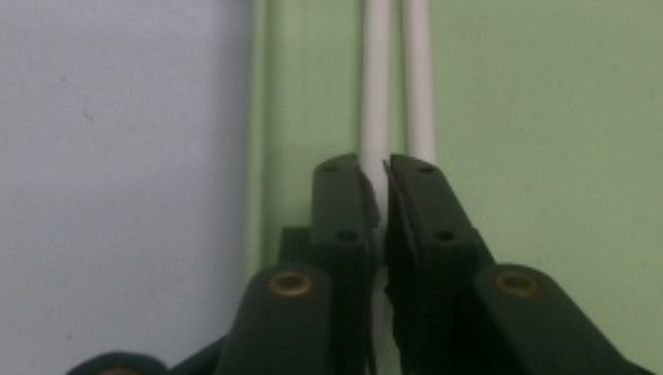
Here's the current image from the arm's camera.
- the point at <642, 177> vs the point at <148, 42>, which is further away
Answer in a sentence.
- The point at <642, 177> is farther.
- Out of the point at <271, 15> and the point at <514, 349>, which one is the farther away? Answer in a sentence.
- That would be the point at <271, 15>.
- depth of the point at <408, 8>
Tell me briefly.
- Estimated at 145 millimetres.
